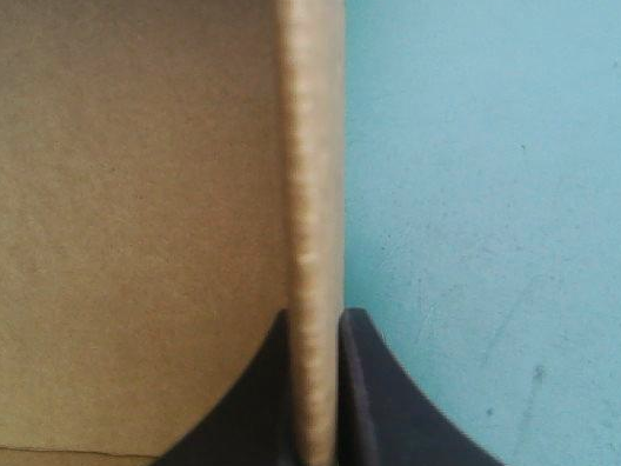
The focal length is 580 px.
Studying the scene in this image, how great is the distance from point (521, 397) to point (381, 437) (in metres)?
0.315

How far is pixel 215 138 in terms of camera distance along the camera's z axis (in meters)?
0.176

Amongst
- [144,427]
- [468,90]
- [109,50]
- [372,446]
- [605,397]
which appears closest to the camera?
[372,446]

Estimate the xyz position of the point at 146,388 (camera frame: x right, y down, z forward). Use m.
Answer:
(-0.055, 0.052, 0.202)

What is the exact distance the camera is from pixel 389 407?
3.29 inches

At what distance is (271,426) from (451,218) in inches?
12.84

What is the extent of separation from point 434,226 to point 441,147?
57 mm

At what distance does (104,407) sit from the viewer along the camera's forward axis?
8.10 inches

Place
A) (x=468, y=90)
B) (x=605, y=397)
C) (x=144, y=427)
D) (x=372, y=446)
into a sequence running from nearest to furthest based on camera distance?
(x=372, y=446), (x=144, y=427), (x=605, y=397), (x=468, y=90)

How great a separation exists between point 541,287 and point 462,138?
0.366ft

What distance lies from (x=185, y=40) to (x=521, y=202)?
0.281 metres

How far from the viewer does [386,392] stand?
0.088 meters

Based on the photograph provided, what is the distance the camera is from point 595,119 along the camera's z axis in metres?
0.391

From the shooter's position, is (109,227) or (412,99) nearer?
(109,227)

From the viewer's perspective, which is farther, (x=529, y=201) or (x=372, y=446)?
(x=529, y=201)

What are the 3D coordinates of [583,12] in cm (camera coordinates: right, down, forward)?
(19.5, -15.8, 40.9)

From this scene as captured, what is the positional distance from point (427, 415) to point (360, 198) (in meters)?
0.319

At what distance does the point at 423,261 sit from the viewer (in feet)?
1.257

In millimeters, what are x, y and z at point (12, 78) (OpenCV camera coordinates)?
(-91, -47, 178)

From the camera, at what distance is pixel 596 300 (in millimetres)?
366

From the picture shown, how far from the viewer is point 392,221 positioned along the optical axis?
15.42 inches

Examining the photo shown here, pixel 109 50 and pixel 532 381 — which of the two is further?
pixel 532 381

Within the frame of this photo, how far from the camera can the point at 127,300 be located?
7.66 inches
